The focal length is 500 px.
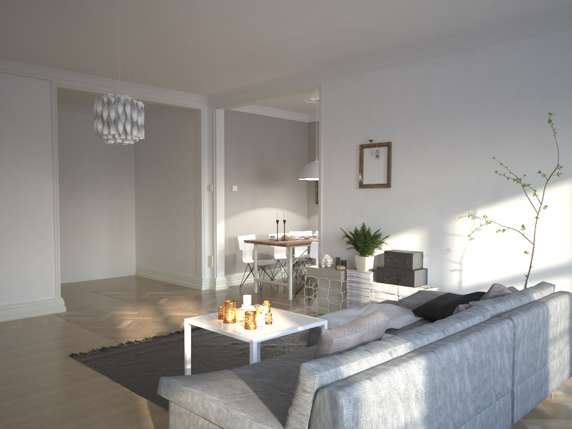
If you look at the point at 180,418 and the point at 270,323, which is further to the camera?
the point at 270,323

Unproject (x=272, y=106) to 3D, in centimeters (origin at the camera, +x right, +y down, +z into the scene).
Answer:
(-22, -183, 786)

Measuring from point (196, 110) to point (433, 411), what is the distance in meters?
5.99

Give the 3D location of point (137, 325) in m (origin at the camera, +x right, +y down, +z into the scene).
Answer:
(-1.55, 1.08, 5.19)

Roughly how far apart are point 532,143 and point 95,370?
395cm

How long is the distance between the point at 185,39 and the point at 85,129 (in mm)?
4086

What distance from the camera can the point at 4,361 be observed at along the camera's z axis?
13.2 ft

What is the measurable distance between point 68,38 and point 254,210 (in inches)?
157

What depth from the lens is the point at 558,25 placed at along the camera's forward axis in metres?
3.90

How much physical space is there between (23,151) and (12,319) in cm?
185

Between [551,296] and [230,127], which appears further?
[230,127]

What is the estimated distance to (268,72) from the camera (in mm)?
5710

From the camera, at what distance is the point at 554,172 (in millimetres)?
3984

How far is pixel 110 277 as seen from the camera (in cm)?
830

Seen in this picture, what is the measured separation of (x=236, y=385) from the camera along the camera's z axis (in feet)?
7.48

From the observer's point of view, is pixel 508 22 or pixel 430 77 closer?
pixel 508 22

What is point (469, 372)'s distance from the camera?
2.28 m

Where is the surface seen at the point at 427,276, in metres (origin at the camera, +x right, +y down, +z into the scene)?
(1.37, 0.52, 4.81)

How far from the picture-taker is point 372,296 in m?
4.97

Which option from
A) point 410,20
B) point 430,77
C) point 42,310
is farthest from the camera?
point 42,310

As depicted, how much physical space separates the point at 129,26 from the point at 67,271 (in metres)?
4.83

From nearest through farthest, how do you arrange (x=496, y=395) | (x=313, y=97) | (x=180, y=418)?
(x=180, y=418) → (x=496, y=395) → (x=313, y=97)

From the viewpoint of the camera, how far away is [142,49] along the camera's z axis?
192 inches
